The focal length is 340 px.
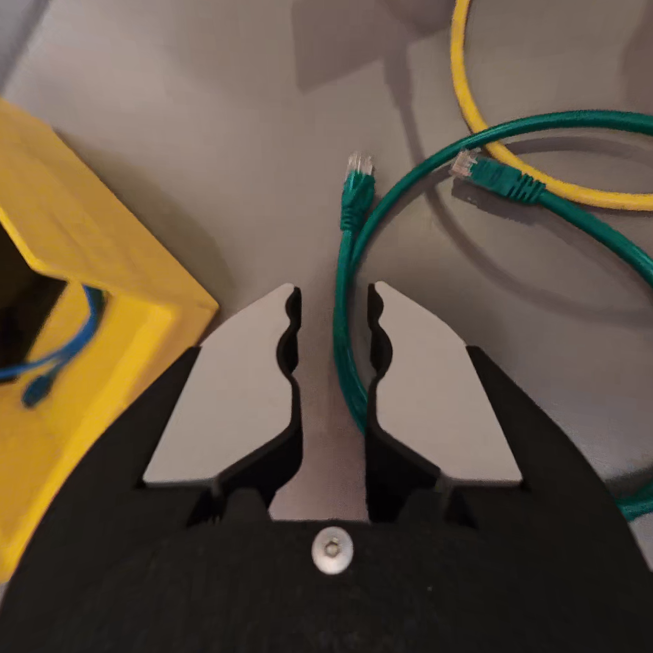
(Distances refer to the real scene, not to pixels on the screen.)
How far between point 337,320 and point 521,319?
84 millimetres

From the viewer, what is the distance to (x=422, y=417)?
2.90 inches

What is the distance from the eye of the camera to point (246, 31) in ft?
0.709

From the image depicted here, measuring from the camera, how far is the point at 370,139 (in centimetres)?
17.8

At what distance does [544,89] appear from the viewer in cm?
14.3

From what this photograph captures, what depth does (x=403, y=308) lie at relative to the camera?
0.109 m

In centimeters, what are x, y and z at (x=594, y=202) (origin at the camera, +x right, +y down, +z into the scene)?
(10.8, -5.0, 13.1)

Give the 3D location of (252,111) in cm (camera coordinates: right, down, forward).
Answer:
(-4.6, -13.6, 21.2)

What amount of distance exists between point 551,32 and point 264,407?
0.198 meters

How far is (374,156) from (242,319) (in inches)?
4.91

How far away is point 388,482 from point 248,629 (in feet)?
0.128

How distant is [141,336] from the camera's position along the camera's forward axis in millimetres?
173

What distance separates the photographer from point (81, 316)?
274 millimetres

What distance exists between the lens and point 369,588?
0.046m

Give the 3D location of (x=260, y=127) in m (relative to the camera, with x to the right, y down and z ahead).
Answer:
(-0.040, -0.124, 0.209)

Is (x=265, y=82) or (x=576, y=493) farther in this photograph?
(x=265, y=82)

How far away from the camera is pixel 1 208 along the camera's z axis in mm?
134

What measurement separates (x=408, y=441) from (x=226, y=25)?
285 millimetres

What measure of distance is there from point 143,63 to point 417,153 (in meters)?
0.236
